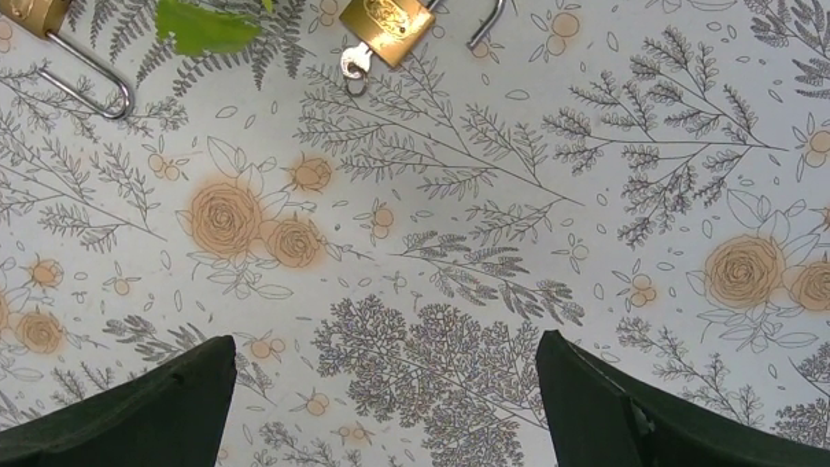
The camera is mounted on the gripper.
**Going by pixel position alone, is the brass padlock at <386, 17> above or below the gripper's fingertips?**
Above.

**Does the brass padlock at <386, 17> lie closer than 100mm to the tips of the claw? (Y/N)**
N.

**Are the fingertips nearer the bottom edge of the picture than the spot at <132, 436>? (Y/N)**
N.

